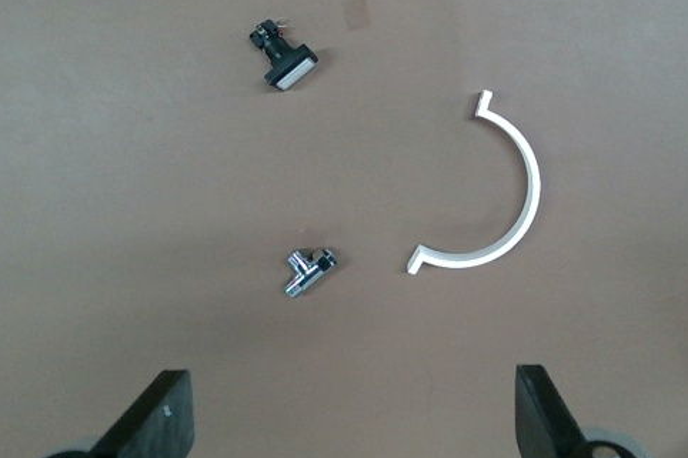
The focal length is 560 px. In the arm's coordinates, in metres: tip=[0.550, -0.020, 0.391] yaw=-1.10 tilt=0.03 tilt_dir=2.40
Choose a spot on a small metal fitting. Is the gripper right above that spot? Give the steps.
Small metal fitting: pixel (306, 270)
Where the gripper would land: (393, 193)
Error right in the picture ≈ -0.089 m
Error up in the picture ≈ -0.073 m
Picture right, in the arm's axes = (cos(yaw), sin(yaw)) = (cos(-1.10), sin(-1.10)) = (0.454, -0.891)
Picture up, in the arm's axes = (-sin(yaw), cos(yaw)) = (0.891, 0.454)
Move = error right × picture right + error up × picture up = -0.089 × (0.454, -0.891) + (-0.073) × (0.891, 0.454) = (-0.105, 0.046) m
Goal = tip + move = (0.550, -0.020) + (-0.105, 0.046) = (0.445, 0.026) m
Distance to move = √((-0.105)² + 0.046²) = 0.115 m
Lined up (within 0.02 m)? 0.115 ≥ 0.02, so no
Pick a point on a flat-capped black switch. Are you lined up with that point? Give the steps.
Flat-capped black switch: pixel (284, 57)
Where the gripper would land: (393, 193)
Error right in the picture ≈ -0.102 m
Error up in the picture ≈ 0.136 m
Picture right, in the arm's axes = (cos(yaw), sin(yaw)) = (cos(-1.10), sin(-1.10)) = (0.454, -0.891)
Picture up, in the arm's axes = (-sin(yaw), cos(yaw)) = (0.891, 0.454)
Move = error right × picture right + error up × picture up = -0.102 × (0.454, -0.891) + 0.136 × (0.891, 0.454) = (0.075, 0.153) m
Goal = tip + move = (0.550, -0.020) + (0.075, 0.153) = (0.625, 0.133) m
Distance to move = √(0.075² + 0.153²) = 0.170 m
Lined up (within 0.02 m)? 0.170 ≥ 0.02, so no
